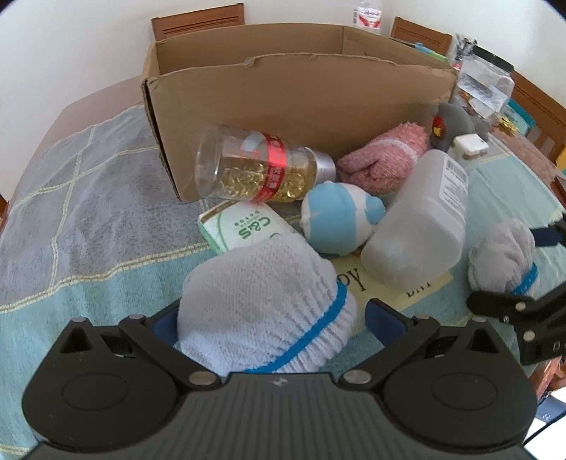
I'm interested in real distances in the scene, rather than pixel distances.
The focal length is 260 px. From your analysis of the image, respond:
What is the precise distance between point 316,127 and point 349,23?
53.17 inches

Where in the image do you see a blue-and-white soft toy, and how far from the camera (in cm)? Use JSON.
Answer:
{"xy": [336, 219], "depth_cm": 14.3}

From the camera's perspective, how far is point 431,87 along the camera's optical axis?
0.186 m

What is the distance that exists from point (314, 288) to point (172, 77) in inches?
5.38

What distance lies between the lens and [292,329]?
104mm

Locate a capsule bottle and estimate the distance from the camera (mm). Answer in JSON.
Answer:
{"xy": [262, 168], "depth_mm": 147}

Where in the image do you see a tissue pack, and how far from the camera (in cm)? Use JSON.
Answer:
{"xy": [244, 226], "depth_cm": 16.2}

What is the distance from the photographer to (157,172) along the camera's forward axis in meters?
0.221

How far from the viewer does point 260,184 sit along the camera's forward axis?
0.497 feet

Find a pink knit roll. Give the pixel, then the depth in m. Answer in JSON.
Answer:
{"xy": [382, 165], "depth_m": 0.163}

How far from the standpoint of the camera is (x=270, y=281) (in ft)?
0.349

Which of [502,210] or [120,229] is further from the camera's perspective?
[502,210]

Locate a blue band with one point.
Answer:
(315,331)

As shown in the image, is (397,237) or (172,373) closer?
(172,373)

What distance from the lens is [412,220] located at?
0.118m

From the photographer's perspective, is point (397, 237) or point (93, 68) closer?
point (397, 237)

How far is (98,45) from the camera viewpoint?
0.634 meters

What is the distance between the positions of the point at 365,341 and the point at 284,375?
0.094 meters

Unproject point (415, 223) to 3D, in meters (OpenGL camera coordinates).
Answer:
(0.066, 0.007, -0.117)

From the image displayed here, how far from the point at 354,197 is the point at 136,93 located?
0.470 meters

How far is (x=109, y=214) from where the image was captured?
0.620ft

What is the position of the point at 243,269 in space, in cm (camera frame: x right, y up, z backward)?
(-1.5, -1.3, -10.7)
